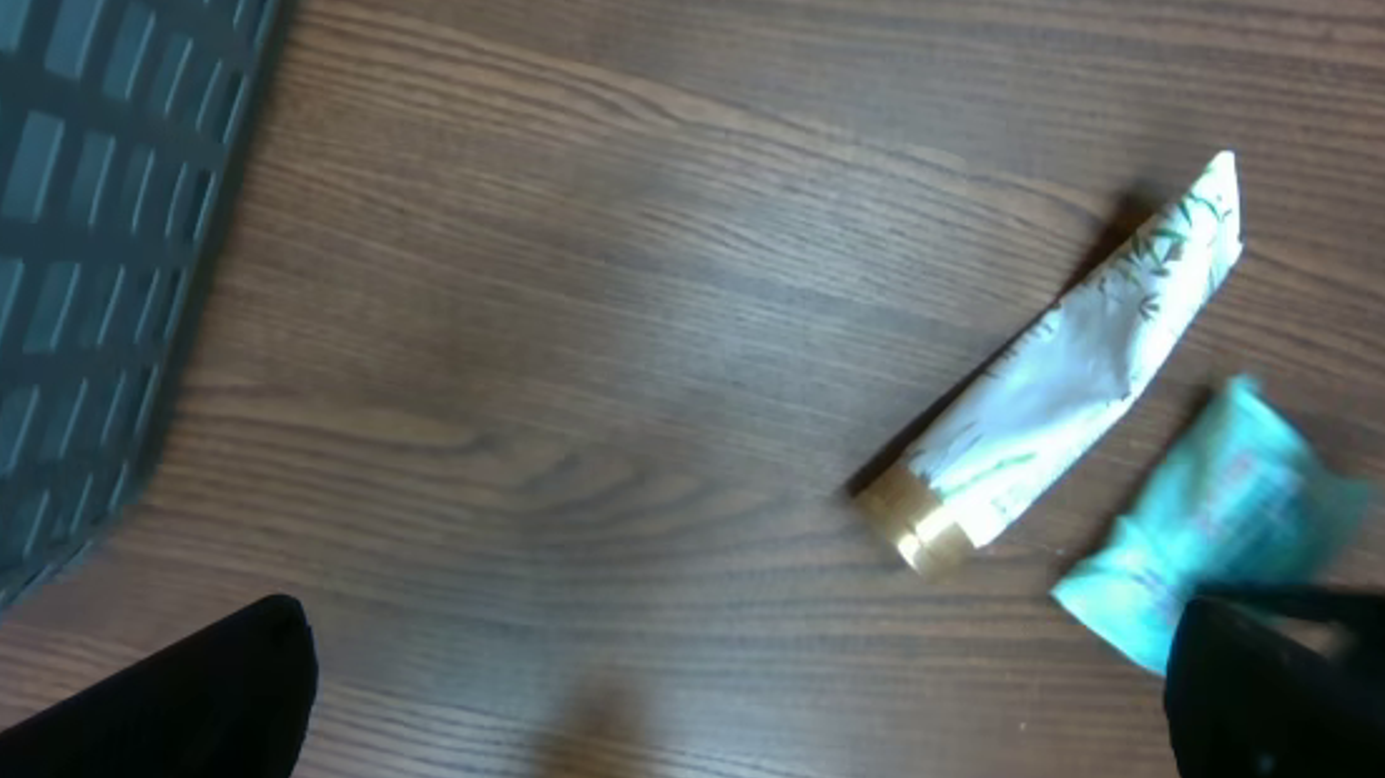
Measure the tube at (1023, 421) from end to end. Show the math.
Physical size ≈ 19.6 cm
Endpoints: (897, 547), (1238, 207)
Size in the image = √((1238 - 897)² + (547 - 207)²) = 482 px
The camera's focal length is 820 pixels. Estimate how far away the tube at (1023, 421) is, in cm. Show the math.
Depth = focal length · physical size / size in the image = 820 · 19.6 / 482 = 33.3 cm
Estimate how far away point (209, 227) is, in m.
0.32
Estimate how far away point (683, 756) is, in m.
0.36
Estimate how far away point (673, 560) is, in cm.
35.7
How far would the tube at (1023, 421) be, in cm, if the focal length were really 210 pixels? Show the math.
Depth = focal length · physical size / size in the image = 210 · 19.6 / 482 = 8.5 cm
